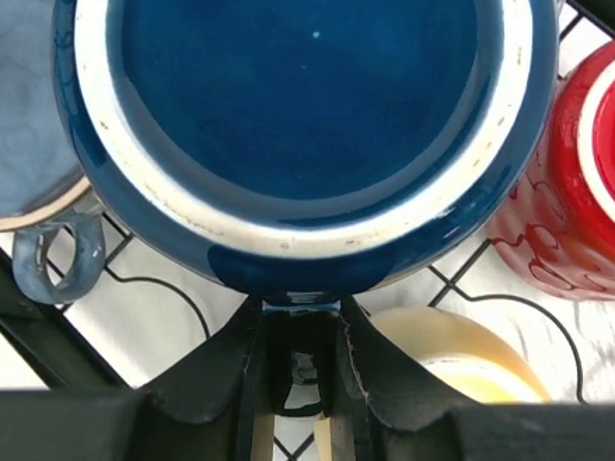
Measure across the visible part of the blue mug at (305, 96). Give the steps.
True size ≈ 7.4 cm
Endpoints: (58, 96), (549, 96)
Size in pixels = 549 − 58 = 491 px
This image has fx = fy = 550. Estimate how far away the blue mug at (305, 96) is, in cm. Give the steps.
Distance = focal length × true size ÷ size in pixels = 550 × 7.4 ÷ 491 = 8.3 cm
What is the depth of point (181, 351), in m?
0.254
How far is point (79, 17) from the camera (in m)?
0.082
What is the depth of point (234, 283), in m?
0.085
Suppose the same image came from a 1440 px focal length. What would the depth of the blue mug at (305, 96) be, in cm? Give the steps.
Distance = focal length × true size ÷ size in pixels = 1440 × 7.4 ÷ 491 = 21.7 cm
